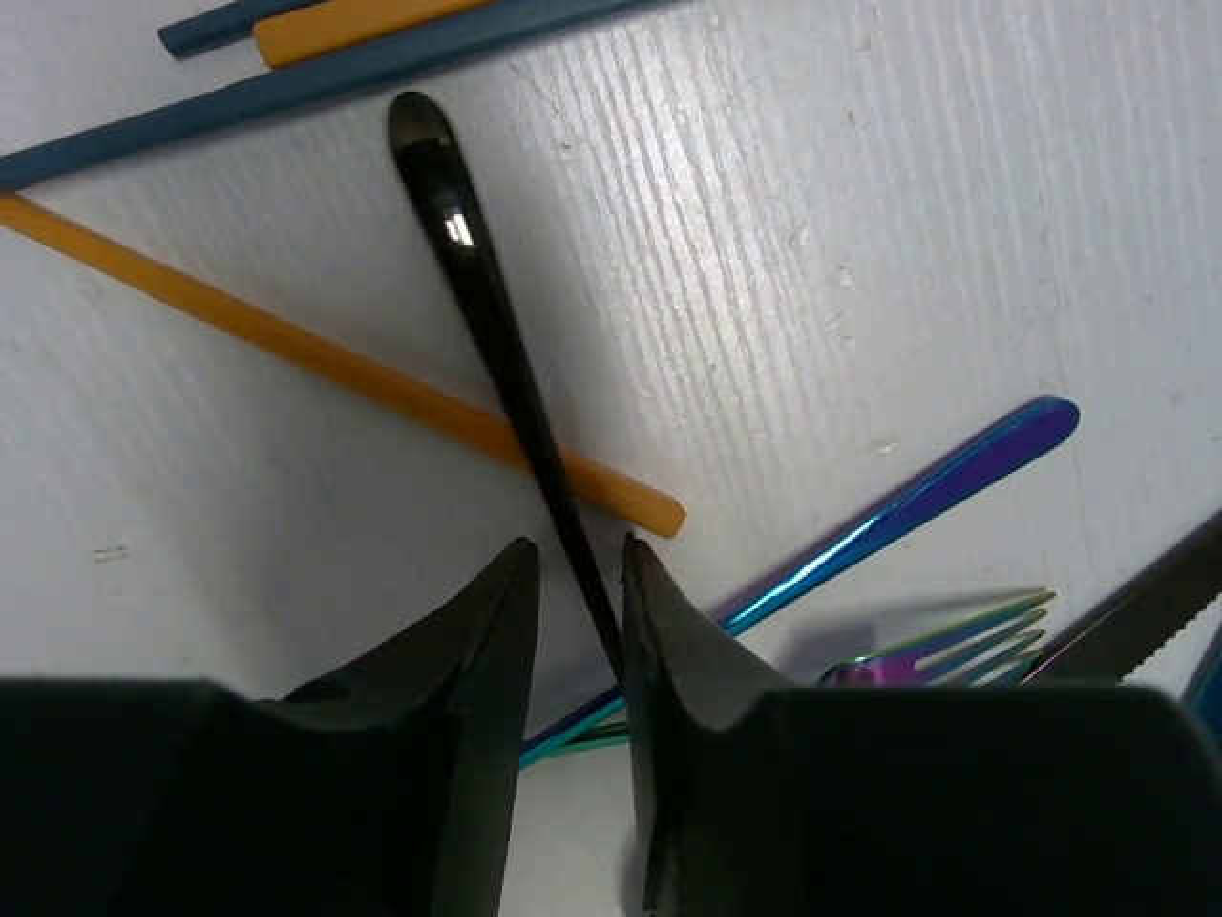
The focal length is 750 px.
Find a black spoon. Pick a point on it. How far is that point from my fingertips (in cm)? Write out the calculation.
Where the fingertips would meet: pixel (579, 553), depth: about 14.9 cm
Black spoon: pixel (426, 151), depth: about 12.5 cm
Ahead = object depth - fingertip depth = 12.5 - 14.9 = -2.4 cm
Right of the fingertips: about -2.5 cm
Down from the fingertips: about -7.0 cm
Distance = sqrt(ahead^2 + right^2 + down^2) = sqrt((-2.4)^2 + (-2.5)^2 + (-7.0)^2) = 7.8 cm
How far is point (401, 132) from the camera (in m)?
0.124
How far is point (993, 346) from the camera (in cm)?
14.5
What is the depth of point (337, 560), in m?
0.146
